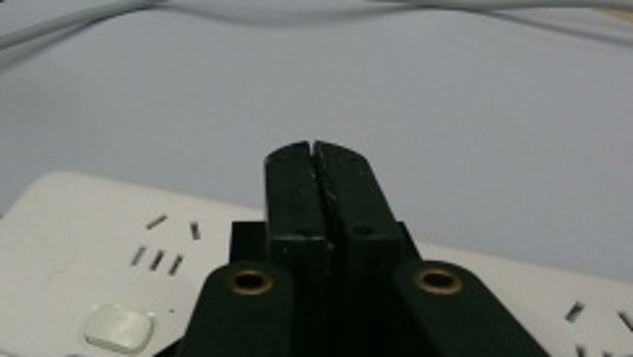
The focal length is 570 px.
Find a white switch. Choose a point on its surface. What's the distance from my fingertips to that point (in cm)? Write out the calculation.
Where the fingertips would meet: at (307, 186), depth ~ 11.2 cm
White switch: at (118, 327), depth ~ 15.4 cm
Ahead = object depth - fingertip depth = 15.4 - 11.2 = 4.2 cm
Right of the fingertips ~ -4.8 cm
Down from the fingertips ~ 4.1 cm
Straight-line distance = sqrt(ahead**2 + right**2 + down**2) = sqrt(4.2**2 + (-4.8)**2 + 4.1**2) = 7.6 cm
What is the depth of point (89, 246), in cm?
17.7
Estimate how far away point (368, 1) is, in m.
0.35
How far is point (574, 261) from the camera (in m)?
0.20
